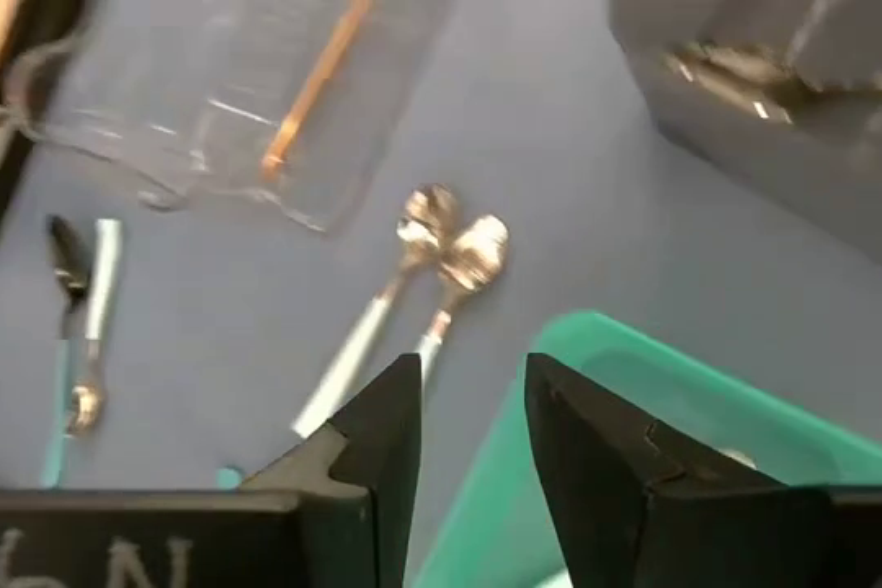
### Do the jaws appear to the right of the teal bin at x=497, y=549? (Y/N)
N.

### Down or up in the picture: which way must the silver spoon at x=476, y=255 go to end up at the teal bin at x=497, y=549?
down

